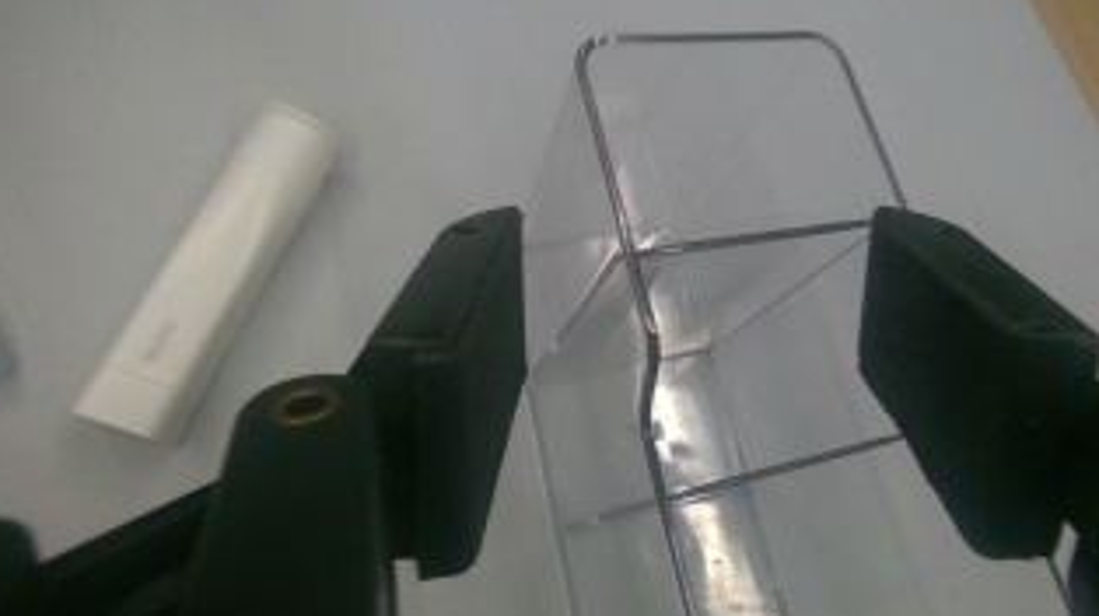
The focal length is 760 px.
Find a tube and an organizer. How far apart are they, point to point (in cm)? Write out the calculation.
Tube: at (173, 348), depth ≈ 17.7 cm
Organizer: at (750, 519), depth ≈ 22.1 cm
Difference across the image ≈ 15.4 cm
Depth difference = 22.1 − 17.7 = 4.4 cm
Total distance = √(difference across the image² + depth difference²) = √(15.4² + 4.4²) = 16.0 cm
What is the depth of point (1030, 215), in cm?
30.6
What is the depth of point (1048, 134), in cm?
32.9
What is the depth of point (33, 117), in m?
0.209
